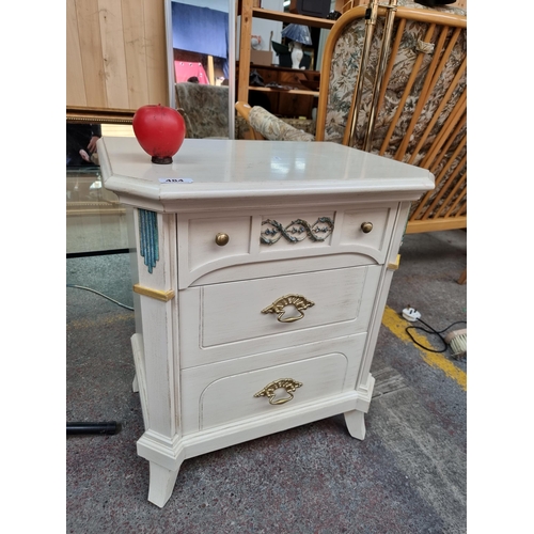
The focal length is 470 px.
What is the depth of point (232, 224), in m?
0.739
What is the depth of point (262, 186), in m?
0.704
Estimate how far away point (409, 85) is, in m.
1.148
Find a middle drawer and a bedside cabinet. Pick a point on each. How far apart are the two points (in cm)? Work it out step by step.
Middle drawer: pixel (275, 312), depth ≈ 84.9 cm
Bedside cabinet: pixel (255, 285), depth ≈ 81.0 cm
Difference in the image plane ≈ 6.0 cm
Depth difference = 84.9 - 81.0 = 3.9 cm
Straight-line distance = sqrt(difference in the image plane^2 + depth difference^2) = sqrt(6.0^2 + 3.9^2) = 7.2 cm
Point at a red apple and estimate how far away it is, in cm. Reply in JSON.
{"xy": [159, 131], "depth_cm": 72.4}
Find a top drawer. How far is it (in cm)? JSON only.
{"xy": [280, 241], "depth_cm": 78.8}
